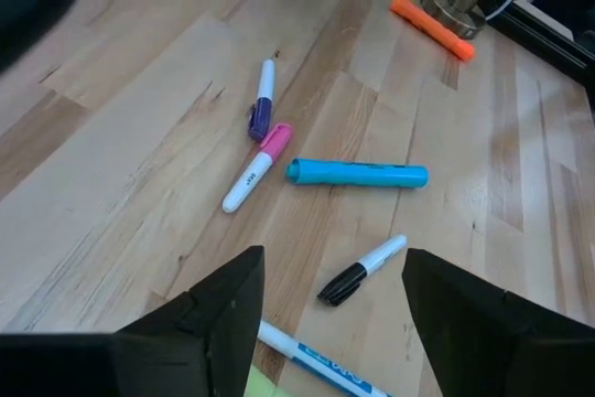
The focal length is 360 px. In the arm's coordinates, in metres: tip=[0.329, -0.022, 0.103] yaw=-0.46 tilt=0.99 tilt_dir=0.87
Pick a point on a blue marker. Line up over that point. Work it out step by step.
Blue marker: at (261, 110)
Where the gripper would land: (255, 344)
Gap right in the picture ≈ -0.013 m
Gap up in the picture ≈ 0.163 m
Picture right, in the arm's axes = (cos(yaw), sin(yaw)) = (cos(-0.46), sin(-0.46)) = (0.896, -0.444)
Picture up, in the arm's axes = (-sin(yaw), cos(yaw)) = (0.444, 0.896)
Move = gap right * picture right + gap up * picture up = -0.013 * (0.896, -0.444) + 0.163 * (0.444, 0.896) = (0.061, 0.152) m
Target = tip + move = (0.329, -0.022) + (0.061, 0.152) = (0.390, 0.130) m
Distance to move = sqrt(0.061^2 + 0.152^2) = 0.164 m
Lined up before moving (within 0.02 m)? 0.164 >= 0.02, so no
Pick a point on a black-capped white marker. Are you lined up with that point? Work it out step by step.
Black-capped white marker: at (344, 285)
Where the gripper would land: (255, 344)
Gap right in the picture ≈ 0.052 m
Gap up in the picture ≈ 0.037 m
Picture right, in the arm's axes = (cos(yaw), sin(yaw)) = (cos(-0.46), sin(-0.46)) = (0.896, -0.444)
Picture up, in the arm's axes = (-sin(yaw), cos(yaw)) = (0.444, 0.896)
Move = gap right * picture right + gap up * picture up = 0.052 * (0.896, -0.444) + 0.037 * (0.444, 0.896) = (0.063, 0.010) m
Target = tip + move = (0.329, -0.022) + (0.063, 0.010) = (0.392, -0.012) m
Distance to move = sqrt(0.063^2 + 0.010^2) = 0.064 m
Lined up (within 0.02 m)? 0.064 >= 0.02, so no
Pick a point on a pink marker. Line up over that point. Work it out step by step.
Pink marker: at (273, 143)
Where the gripper would land: (255, 344)
Gap right in the picture ≈ -0.001 m
Gap up in the picture ≈ 0.133 m
Picture right, in the arm's axes = (cos(yaw), sin(yaw)) = (cos(-0.46), sin(-0.46)) = (0.896, -0.444)
Picture up, in the arm's axes = (-sin(yaw), cos(yaw)) = (0.444, 0.896)
Move = gap right * picture right + gap up * picture up = -0.001 * (0.896, -0.444) + 0.133 * (0.444, 0.896) = (0.058, 0.120) m
Target = tip + move = (0.329, -0.022) + (0.058, 0.120) = (0.387, 0.098) m
Distance to move = sqrt(0.058^2 + 0.120^2) = 0.133 m
Lined up before moving (within 0.02 m)? 0.133 >= 0.02, so no
